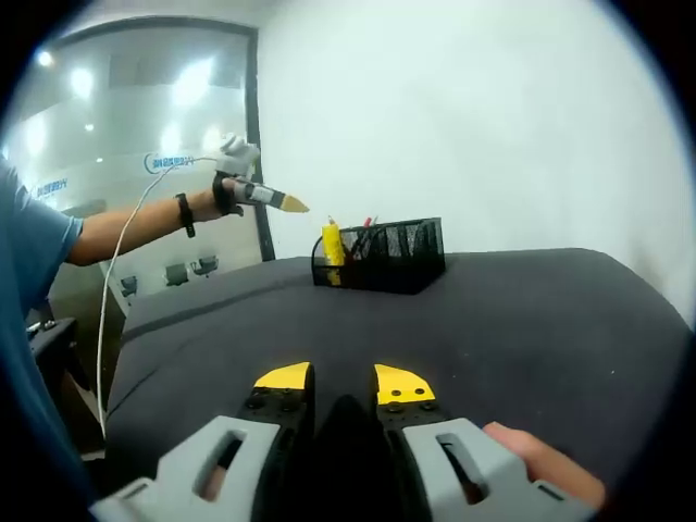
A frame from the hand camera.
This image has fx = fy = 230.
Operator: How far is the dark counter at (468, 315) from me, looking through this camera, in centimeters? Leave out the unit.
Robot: 21.4
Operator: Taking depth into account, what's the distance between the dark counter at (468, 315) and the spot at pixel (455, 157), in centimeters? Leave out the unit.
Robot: 43.9
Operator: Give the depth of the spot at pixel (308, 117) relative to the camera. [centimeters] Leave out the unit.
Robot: 76.2
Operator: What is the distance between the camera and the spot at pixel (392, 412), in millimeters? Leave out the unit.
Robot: 68
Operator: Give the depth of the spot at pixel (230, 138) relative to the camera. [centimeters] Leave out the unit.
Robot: 31.3
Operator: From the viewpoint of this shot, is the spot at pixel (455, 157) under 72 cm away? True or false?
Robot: true
